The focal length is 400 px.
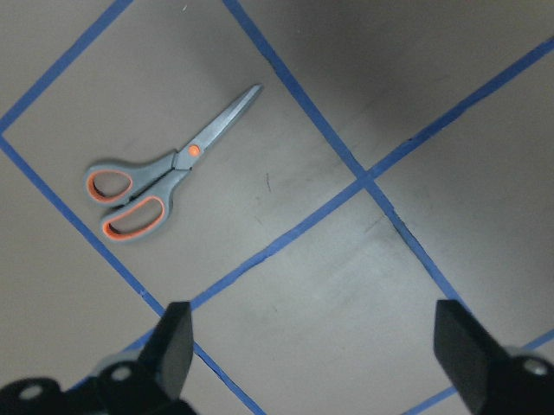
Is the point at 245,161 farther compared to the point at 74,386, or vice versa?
the point at 74,386

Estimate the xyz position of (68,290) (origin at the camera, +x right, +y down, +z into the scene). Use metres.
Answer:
(-0.190, 0.076, 0.358)

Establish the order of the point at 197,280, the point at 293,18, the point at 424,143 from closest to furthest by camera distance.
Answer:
the point at 293,18
the point at 424,143
the point at 197,280

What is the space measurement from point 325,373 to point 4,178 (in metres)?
0.328

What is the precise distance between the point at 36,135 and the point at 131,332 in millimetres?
187

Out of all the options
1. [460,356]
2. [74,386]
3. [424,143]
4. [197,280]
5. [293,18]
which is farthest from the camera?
[74,386]

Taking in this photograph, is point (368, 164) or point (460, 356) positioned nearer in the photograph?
point (460, 356)

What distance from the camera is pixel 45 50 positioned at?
11.95 inches

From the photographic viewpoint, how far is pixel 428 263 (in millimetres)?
340

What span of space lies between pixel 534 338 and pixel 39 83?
1.545 ft

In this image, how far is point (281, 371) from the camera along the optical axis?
36.9 centimetres

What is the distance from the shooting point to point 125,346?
1.215 feet

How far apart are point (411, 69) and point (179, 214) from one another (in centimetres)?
21.3

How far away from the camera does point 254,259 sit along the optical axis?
341 mm

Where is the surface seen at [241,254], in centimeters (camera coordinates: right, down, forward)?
(-3.3, 4.1, 33.8)

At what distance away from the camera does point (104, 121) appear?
31.0cm

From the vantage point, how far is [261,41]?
294mm

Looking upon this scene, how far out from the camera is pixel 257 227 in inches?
13.05

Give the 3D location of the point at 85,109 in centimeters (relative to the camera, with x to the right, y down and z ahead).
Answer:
(-15.1, -7.5, 31.0)

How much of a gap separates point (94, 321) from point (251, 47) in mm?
275

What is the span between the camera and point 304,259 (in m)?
0.340

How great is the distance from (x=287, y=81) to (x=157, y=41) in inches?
3.96
